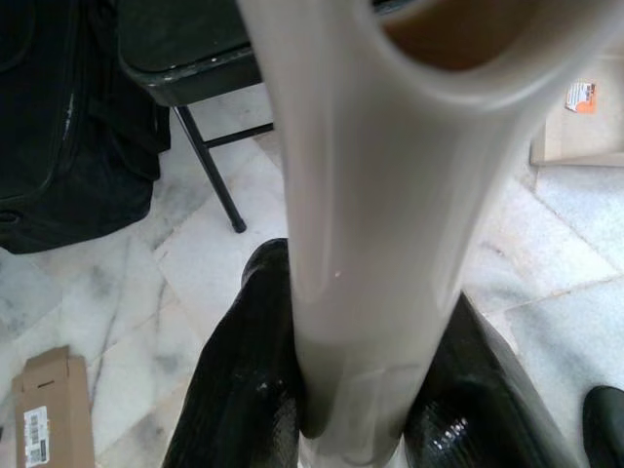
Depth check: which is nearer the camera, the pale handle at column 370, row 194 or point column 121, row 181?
pale handle at column 370, row 194
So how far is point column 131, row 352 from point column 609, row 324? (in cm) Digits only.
85.8
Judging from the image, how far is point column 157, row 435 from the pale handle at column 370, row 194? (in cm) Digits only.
82.0
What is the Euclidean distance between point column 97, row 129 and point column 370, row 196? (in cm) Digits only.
73.4
